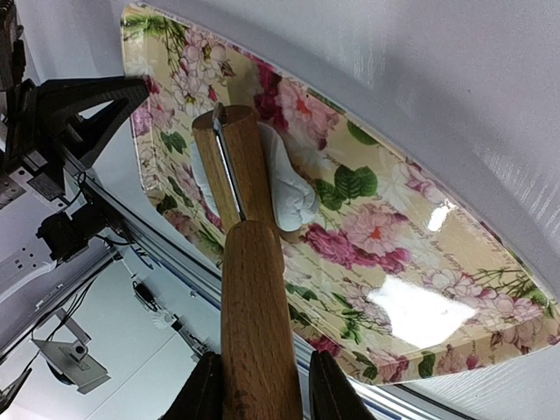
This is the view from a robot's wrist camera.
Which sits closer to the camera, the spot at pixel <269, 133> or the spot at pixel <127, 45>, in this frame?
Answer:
It's the spot at pixel <269, 133>.
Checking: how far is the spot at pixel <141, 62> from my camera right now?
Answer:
I'd estimate 174 mm.
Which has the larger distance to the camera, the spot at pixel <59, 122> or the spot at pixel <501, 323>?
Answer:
Looks like the spot at pixel <59, 122>.
